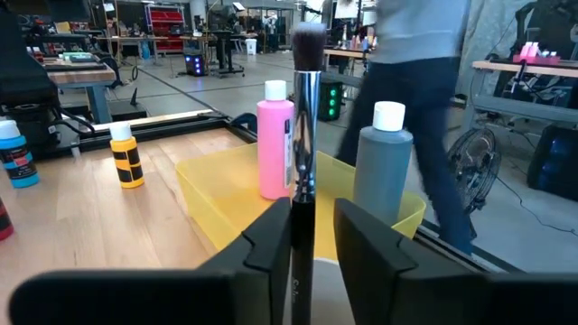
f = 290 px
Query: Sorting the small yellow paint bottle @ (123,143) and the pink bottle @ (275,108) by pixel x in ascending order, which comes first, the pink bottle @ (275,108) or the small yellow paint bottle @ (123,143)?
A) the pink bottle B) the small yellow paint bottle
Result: B
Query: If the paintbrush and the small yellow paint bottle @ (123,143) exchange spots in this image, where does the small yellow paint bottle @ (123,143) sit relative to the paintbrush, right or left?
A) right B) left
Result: A
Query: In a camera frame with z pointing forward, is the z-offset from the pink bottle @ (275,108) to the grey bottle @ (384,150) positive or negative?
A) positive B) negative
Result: B
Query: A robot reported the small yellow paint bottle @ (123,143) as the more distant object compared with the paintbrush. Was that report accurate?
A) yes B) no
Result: A
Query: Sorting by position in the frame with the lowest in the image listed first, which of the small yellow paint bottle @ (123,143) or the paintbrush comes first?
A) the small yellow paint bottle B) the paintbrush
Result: A
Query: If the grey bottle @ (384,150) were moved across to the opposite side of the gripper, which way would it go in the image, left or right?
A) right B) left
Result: B
